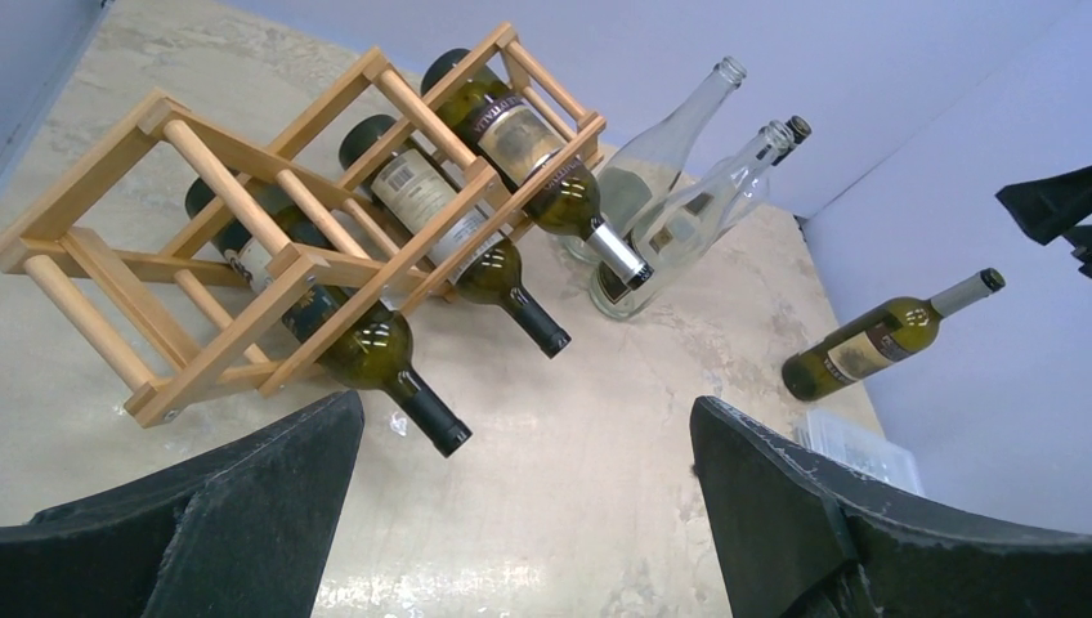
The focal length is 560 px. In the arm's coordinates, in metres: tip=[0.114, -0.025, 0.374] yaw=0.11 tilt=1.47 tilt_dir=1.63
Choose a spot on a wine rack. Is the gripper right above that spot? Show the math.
Wine rack: pixel (54, 250)
Going straight down, the gripper lands at: (318, 597)
Offset right in the image ≈ -0.196 m
Offset up in the image ≈ 0.136 m
Image right, in the arm's axes = (cos(yaw), sin(yaw)) = (cos(0.11), sin(0.11)) = (0.994, 0.110)
Image up, in the arm's axes = (-sin(yaw), cos(yaw)) = (-0.110, 0.994)
Move = offset right × image right + offset up × image up = -0.196 × (0.994, 0.110) + 0.136 × (-0.110, 0.994) = (-0.210, 0.114) m
Goal = tip + move = (0.114, -0.025) + (-0.210, 0.114) = (-0.096, 0.089) m
Distance to move = √((-0.210)² + 0.114²) = 0.239 m
Lined up (within 0.02 m)? 0.239 ≥ 0.02, so no
